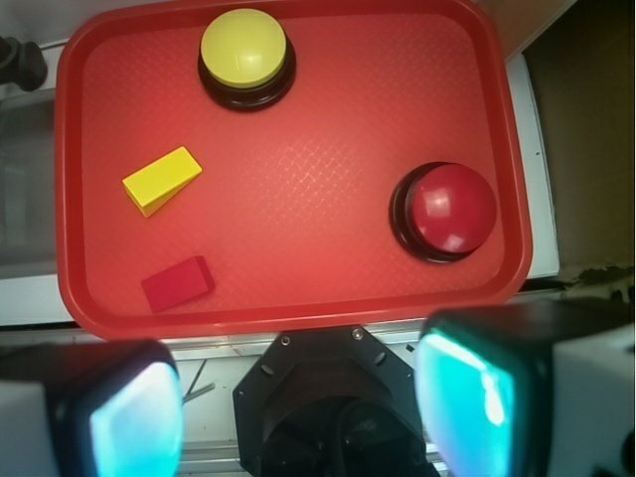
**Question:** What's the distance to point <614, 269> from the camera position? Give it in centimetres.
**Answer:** It's about 23.1cm away.

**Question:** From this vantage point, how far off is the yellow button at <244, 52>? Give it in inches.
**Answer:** It's 9.6in away.

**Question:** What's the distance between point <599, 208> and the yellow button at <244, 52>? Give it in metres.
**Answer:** My estimate is 0.302m.

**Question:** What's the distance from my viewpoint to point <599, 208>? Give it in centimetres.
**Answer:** 23.7cm or so.

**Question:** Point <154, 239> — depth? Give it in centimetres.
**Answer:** It's roughly 27.5cm from the lens.

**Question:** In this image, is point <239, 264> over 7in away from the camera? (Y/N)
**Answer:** Y

